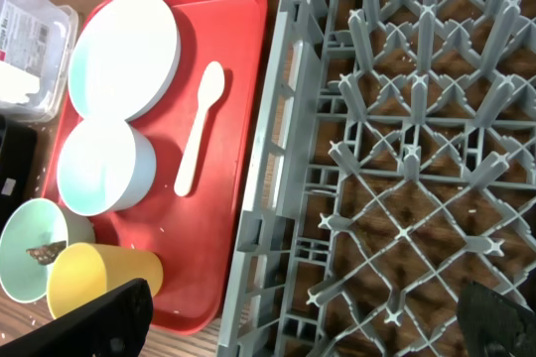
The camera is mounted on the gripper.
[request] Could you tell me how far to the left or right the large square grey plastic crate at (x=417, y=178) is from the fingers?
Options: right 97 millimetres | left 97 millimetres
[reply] right 97 millimetres
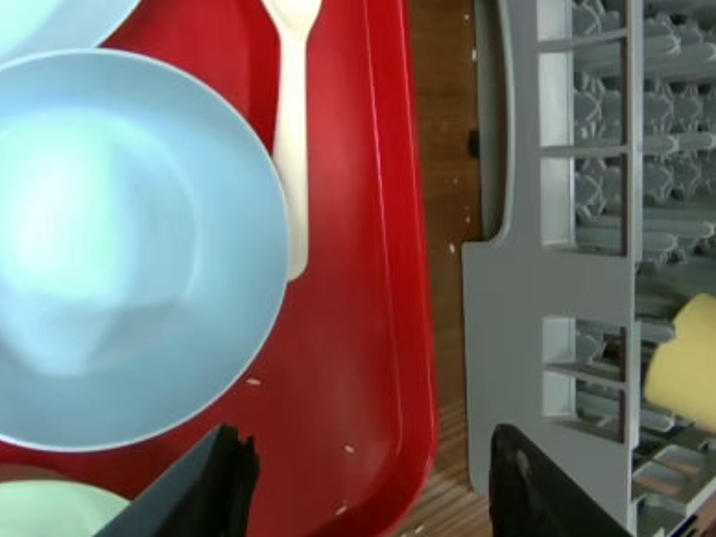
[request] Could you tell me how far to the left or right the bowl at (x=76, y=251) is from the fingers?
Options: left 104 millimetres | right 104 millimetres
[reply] left 104 millimetres
